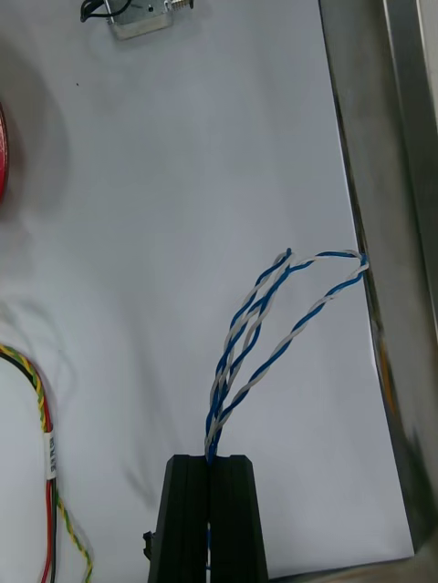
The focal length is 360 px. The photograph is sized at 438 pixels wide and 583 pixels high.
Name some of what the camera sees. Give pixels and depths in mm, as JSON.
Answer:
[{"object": "metal tray", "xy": [383, 182], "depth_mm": 129}]

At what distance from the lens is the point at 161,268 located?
0.15 m

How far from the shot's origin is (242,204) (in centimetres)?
14.2

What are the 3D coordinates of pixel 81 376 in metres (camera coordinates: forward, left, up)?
(0.154, 0.056, -0.037)

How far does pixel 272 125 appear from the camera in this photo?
5.31 inches

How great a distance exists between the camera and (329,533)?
18.3cm

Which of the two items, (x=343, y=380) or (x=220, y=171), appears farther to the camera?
(x=343, y=380)

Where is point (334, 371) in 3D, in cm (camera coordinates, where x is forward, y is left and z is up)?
(16.2, -5.6, -3.6)

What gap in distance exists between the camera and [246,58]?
5.07 inches

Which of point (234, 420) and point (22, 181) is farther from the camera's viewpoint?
point (234, 420)

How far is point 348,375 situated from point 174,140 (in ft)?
0.41

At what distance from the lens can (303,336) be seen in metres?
0.16

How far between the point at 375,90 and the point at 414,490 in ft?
0.57

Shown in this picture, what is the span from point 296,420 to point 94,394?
0.09 meters

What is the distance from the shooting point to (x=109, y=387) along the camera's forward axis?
15.6 centimetres

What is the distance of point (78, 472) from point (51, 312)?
77 mm

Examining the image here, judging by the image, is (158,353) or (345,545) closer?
(158,353)

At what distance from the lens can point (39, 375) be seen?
15.3cm
